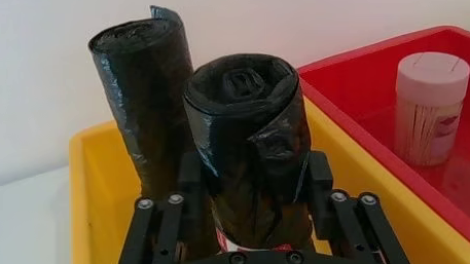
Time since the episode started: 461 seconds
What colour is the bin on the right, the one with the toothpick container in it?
That bin is red.
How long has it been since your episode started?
461 seconds
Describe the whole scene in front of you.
Your black gripper is around a roll of black plastic bags, with another black roll standing behind it in a yellow bin. To the right is a red bin with a clear container of toothpicks in it. The background is a pale, plain surface.
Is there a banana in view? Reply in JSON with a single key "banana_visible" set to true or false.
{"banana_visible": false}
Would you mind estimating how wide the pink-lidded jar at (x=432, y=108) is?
About 0.050 m.
